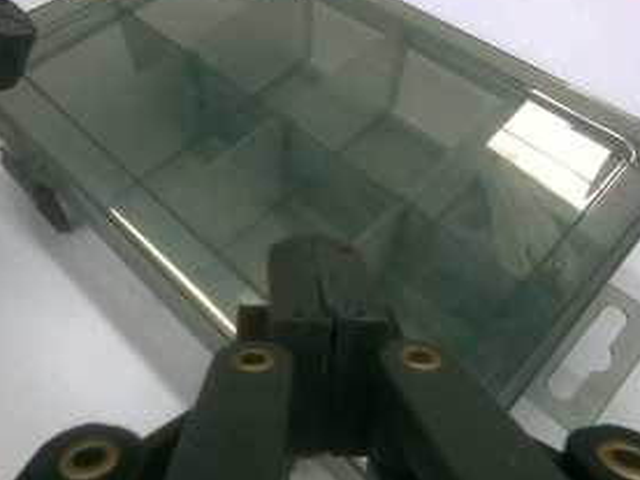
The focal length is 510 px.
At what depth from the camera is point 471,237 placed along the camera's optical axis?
143 millimetres

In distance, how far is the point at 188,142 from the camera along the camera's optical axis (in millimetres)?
207

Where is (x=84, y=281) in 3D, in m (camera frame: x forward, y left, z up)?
(0.175, 0.086, -0.015)

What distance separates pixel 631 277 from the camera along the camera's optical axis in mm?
188

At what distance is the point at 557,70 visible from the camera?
24.2 centimetres

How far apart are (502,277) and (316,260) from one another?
62 millimetres

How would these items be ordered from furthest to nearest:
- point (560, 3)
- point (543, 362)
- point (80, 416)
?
point (560, 3), point (80, 416), point (543, 362)

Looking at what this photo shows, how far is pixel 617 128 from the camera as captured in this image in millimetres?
161

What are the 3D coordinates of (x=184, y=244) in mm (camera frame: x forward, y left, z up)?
(139, 38, -1)

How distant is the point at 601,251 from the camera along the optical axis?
13.7cm

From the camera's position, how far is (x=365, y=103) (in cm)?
20.6

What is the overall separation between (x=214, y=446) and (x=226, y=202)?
0.402ft

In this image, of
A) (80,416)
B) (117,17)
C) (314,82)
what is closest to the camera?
(80,416)

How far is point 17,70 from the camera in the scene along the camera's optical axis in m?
0.151

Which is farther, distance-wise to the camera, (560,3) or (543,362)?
(560,3)

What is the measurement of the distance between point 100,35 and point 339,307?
0.175 metres

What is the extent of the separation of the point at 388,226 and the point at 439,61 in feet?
0.263

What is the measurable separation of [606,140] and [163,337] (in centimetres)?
15.1

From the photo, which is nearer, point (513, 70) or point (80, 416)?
point (80, 416)

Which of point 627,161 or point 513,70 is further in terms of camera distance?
point 513,70

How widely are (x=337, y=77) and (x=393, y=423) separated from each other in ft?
0.461

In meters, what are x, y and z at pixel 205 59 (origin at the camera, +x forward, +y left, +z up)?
(0.188, 0.044, 0.069)

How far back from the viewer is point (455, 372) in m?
0.069
